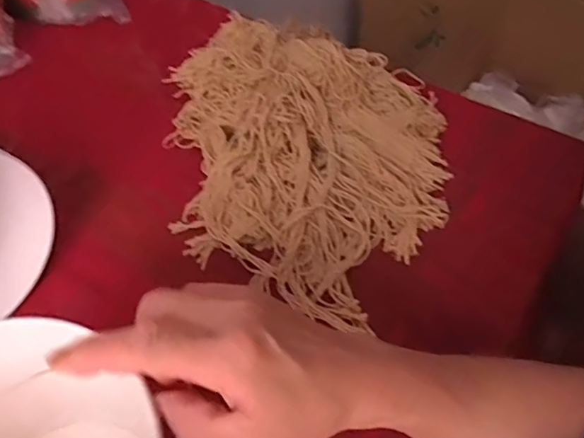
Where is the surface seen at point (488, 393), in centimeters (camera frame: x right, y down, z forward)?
(11.8, 10.4, 32.8)

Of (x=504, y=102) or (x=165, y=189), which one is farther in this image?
(x=504, y=102)

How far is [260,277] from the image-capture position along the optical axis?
18.55 inches

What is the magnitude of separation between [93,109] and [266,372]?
0.485 meters

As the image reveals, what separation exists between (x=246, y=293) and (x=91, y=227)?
10.84 inches

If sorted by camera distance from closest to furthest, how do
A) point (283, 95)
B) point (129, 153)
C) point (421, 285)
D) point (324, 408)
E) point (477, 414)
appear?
point (324, 408) < point (477, 414) < point (421, 285) < point (283, 95) < point (129, 153)

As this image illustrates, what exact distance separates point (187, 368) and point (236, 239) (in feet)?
0.808

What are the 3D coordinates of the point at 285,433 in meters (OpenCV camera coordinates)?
(-0.003, 0.102, 0.264)

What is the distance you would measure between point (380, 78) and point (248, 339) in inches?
16.12

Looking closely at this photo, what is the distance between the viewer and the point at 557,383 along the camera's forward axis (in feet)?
1.129

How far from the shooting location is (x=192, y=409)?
0.877 ft

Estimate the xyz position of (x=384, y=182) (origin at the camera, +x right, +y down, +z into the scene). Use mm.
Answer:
(89, -36, 510)

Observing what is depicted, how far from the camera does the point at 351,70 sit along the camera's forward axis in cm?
55.4

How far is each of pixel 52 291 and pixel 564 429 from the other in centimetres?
40.2

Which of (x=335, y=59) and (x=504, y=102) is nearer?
(x=335, y=59)

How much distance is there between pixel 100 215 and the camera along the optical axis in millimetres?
518

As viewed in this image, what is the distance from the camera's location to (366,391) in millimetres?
284

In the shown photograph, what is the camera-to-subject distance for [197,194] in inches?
20.45

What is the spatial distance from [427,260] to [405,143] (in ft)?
0.427

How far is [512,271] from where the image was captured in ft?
1.554

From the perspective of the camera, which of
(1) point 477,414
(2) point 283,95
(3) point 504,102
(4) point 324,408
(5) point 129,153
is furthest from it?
(3) point 504,102

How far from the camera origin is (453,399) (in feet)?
1.030

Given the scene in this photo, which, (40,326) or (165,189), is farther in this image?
(165,189)
